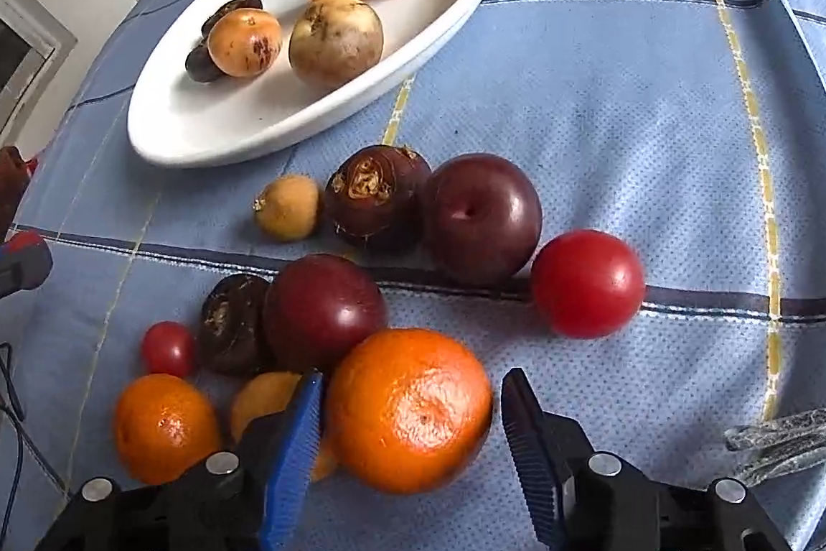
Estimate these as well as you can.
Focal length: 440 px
If the wrist camera were rolled a half turn about its viewing axis before the shot, which side of the red tomato at (586, 281) would the orange at (411, 395) appear on, left or right?
=> right
Which sits closer to the frame's right border: the orange at (411, 395) or the red tomato at (586, 281)?
=> the red tomato
Which way should a virtual pan shift the view, right or left, so that the white plate at (180, 123) drifts toward the centre?
=> left
